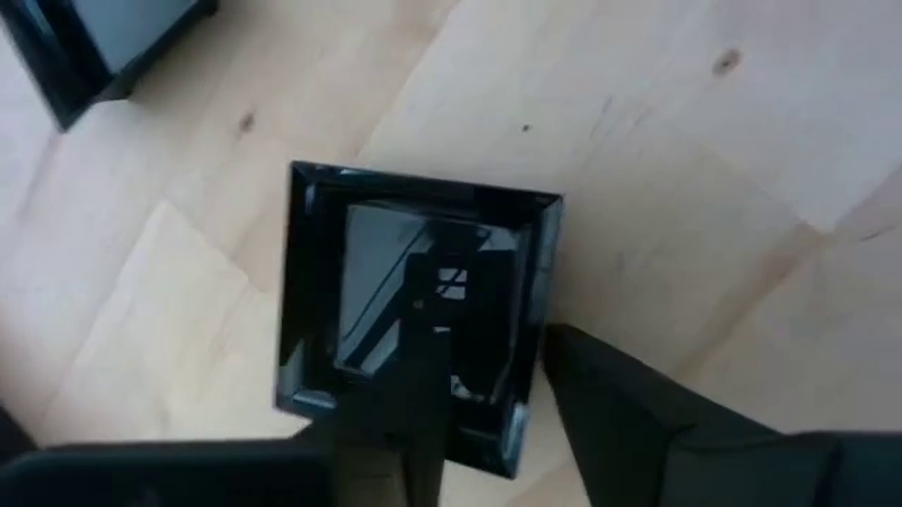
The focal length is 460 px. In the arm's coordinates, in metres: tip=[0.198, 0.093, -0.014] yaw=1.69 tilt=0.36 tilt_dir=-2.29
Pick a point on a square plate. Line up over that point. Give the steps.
Square plate: pixel (324, 254)
Where the gripper would land: (496, 338)
Offset right in the picture ≈ -0.035 m
Offset up in the picture ≈ 0.021 m
Picture right, in the arm's axes = (cos(yaw), sin(yaw)) = (cos(1.69), sin(1.69)) = (-0.119, 0.993)
Picture up, in the arm's axes = (-sin(yaw), cos(yaw)) = (-0.993, -0.119)
Move = offset right * picture right + offset up * picture up = -0.035 * (-0.119, 0.993) + 0.021 * (-0.993, -0.119) = (-0.017, -0.037) m
Target = tip + move = (0.198, 0.093) + (-0.017, -0.037) = (0.181, 0.056) m
Distance to move = sqrt((-0.017)^2 + (-0.037)^2) = 0.041 m
Lined up before the move (within 0.02 m)? 0.041 >= 0.02, so no
